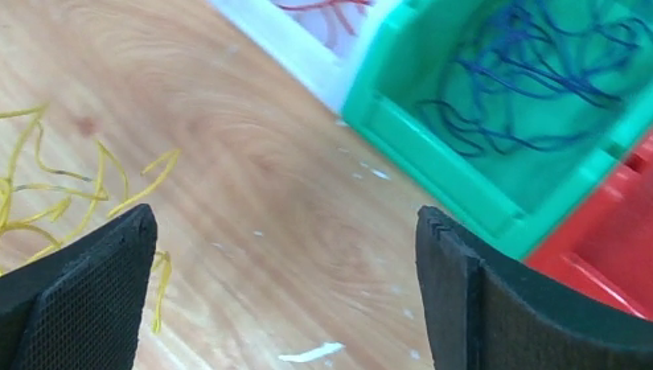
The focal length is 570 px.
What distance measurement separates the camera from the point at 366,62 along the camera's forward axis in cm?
28.8

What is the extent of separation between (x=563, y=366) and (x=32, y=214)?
0.365 meters

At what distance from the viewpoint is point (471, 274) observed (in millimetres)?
102

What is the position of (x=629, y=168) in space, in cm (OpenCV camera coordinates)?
(12.5, -0.7, 23.6)

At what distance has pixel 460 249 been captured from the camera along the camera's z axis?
11.2 centimetres

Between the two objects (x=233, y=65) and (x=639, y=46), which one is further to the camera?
(x=233, y=65)

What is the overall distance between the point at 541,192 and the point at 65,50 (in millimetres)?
328

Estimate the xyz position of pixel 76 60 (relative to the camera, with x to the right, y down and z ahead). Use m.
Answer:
(-0.176, -0.088, 0.389)

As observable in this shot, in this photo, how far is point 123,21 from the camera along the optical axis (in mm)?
391

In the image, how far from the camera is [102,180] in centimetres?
36.0

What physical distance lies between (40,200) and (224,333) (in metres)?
0.153

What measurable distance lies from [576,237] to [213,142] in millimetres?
214

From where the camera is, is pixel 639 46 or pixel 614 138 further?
pixel 639 46

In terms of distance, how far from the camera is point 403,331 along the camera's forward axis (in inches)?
12.16

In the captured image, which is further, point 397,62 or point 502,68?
point 502,68

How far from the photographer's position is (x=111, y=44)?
388mm

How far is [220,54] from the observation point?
372 millimetres

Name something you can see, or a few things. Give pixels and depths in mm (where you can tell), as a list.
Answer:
- blue cables (547, 52)
- green bin (417, 98): 336 mm
